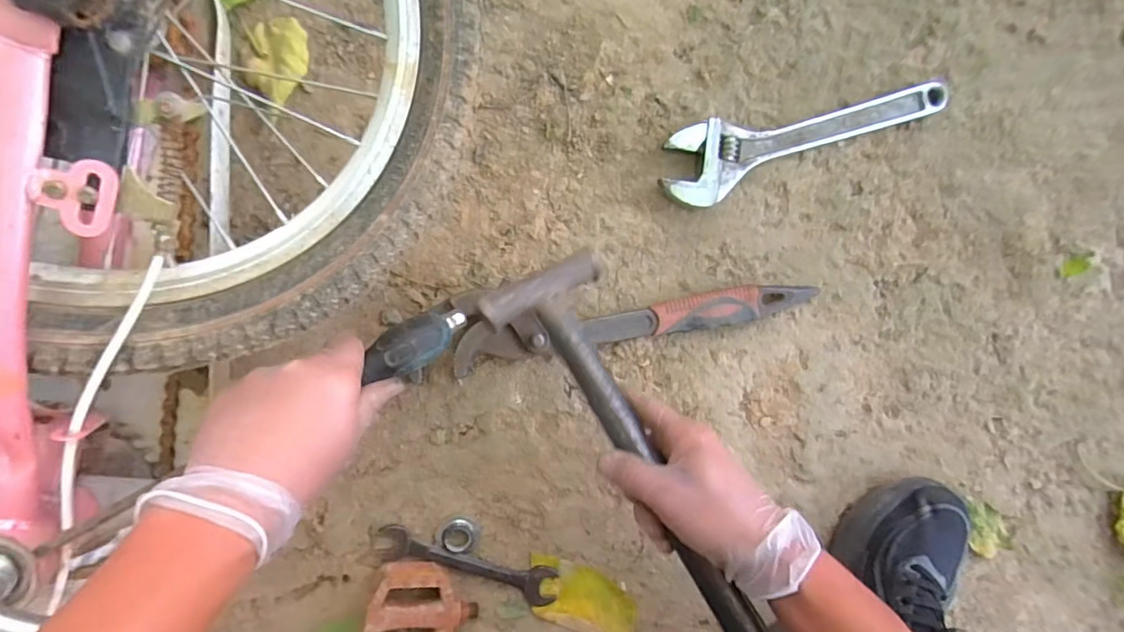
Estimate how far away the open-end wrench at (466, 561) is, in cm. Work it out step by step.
Edges: (374, 545), (555, 597)
Real size across the line of sight ≈ 16.2 cm
Apparent size = √((555 − 374)² + (597 − 545)²) = 188 px
Focal length ≈ 540 px
Depth = focal length × real size / apparent size = 540 × 16.2 / 188 = 46.5 cm
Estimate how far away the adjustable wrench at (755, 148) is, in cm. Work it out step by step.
Edges: (665, 192), (940, 79)
Real size across the line of sight ≈ 27.0 cm
Apparent size = √((940 − 665)² + (192 − 79)²) = 297 px
Depth = focal length × real size / apparent size = 540 × 27.0 / 297 = 49.1 cm
